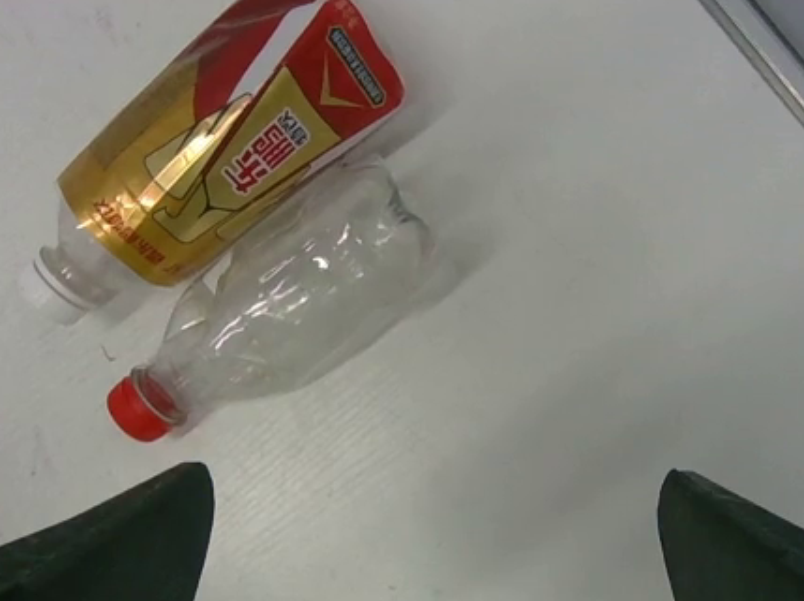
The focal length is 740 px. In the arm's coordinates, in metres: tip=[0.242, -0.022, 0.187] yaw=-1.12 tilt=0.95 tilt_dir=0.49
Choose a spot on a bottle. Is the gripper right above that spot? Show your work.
Bottle: at (327, 272)
Where the gripper would land: (461, 464)
Offset right in the image ≈ -0.056 m
Offset up in the image ≈ 0.082 m
Image right, in the arm's axes = (cos(yaw), sin(yaw)) = (cos(-1.12), sin(-1.12)) = (0.436, -0.900)
Image up, in the arm's axes = (-sin(yaw), cos(yaw)) = (0.900, 0.436)
Move = offset right * image right + offset up * image up = -0.056 * (0.436, -0.900) + 0.082 * (0.900, 0.436) = (0.049, 0.086) m
Goal = tip + move = (0.242, -0.022) + (0.049, 0.086) = (0.291, 0.064) m
Distance to move = sqrt(0.049^2 + 0.086^2) = 0.099 m
Lined up (within 0.02 m)? 0.099 >= 0.02, so no
